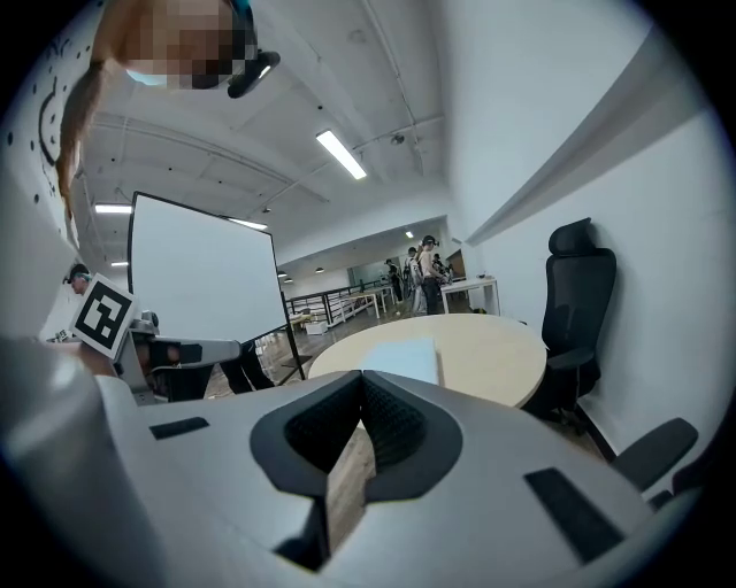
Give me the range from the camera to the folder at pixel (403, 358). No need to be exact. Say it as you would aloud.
fifty-two centimetres

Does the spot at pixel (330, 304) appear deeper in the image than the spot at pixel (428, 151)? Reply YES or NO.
YES

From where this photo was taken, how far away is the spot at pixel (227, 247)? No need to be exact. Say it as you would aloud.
one hundred two centimetres

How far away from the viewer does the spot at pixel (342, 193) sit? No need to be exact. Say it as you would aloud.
four hundred eight centimetres

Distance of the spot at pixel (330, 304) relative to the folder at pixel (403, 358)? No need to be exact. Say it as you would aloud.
four hundred sixty-eight centimetres

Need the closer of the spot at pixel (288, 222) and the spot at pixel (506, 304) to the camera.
the spot at pixel (506, 304)

